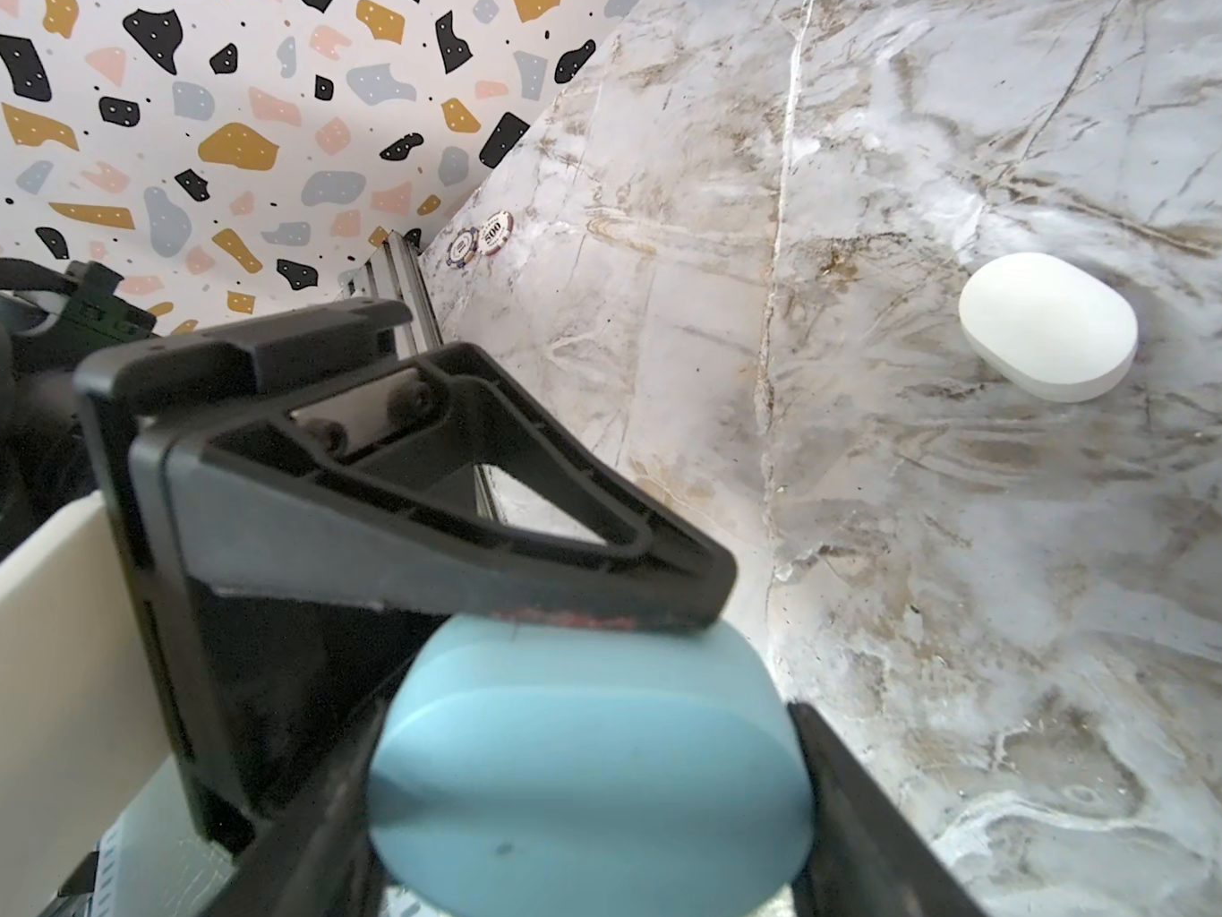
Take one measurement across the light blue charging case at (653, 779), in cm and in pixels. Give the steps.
True size: about 5.5 cm
Edge pixels: (370, 773), (809, 783)
Size in pixels = sqrt((809 - 370)^2 + (783 - 773)^2) = 439 px
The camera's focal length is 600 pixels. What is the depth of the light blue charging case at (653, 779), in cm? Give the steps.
Depth = focal length * true size / size in pixels = 600 * 5.5 / 439 = 7.5 cm
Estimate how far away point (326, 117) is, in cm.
55.1
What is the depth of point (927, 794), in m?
0.215
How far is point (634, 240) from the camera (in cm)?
41.1
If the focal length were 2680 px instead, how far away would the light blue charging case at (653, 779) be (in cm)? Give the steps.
Depth = focal length * true size / size in pixels = 2680 * 5.5 / 439 = 33.6 cm
